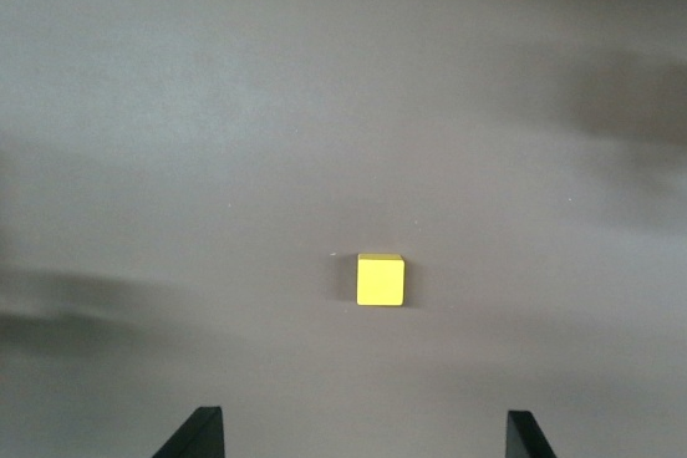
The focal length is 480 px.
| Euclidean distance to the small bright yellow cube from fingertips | 0.357 metres |
